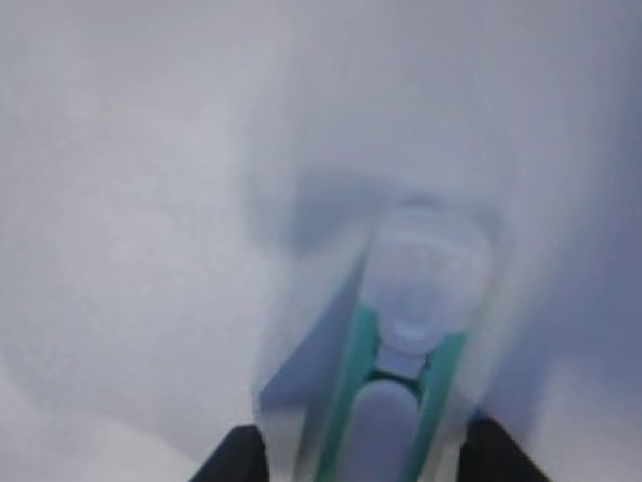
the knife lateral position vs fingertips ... 0.4 centimetres right
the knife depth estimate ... 10.5 centimetres
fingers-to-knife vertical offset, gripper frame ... 1.4 centimetres up
